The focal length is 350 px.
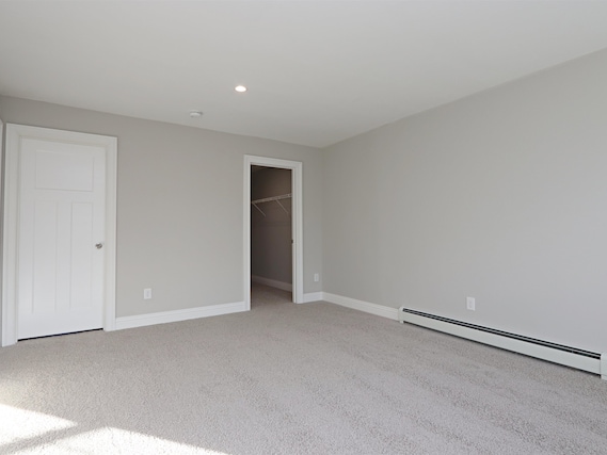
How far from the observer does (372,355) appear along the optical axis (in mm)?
2969

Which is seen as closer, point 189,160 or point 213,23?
point 213,23

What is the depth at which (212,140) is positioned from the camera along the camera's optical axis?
4464 mm

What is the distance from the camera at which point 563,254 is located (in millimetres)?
2762

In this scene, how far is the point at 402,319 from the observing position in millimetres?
3999

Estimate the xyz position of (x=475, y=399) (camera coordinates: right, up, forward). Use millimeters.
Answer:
(1052, -1054, 2182)

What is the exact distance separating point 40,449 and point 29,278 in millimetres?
2310

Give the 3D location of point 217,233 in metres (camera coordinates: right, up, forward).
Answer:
(-1.10, -0.08, 4.49)

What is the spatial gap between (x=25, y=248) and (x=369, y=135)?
3.98 m

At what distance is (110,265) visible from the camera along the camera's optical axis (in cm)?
377

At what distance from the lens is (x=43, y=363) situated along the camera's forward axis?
2779mm

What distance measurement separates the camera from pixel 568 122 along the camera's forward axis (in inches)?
108

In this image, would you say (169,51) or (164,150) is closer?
(169,51)

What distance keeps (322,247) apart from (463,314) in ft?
7.75

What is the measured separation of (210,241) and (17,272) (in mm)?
1914

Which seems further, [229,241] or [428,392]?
[229,241]

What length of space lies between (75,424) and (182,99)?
279 cm

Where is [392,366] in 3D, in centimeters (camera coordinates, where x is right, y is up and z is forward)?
(68, -107, 273)

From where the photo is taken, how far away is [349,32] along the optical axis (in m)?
2.35

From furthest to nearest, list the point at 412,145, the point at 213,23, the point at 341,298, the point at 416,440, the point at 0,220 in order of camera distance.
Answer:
the point at 341,298
the point at 412,145
the point at 0,220
the point at 213,23
the point at 416,440

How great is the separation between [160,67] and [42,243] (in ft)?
7.02

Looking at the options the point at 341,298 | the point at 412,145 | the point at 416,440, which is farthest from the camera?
the point at 341,298

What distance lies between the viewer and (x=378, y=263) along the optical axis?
4.43 m
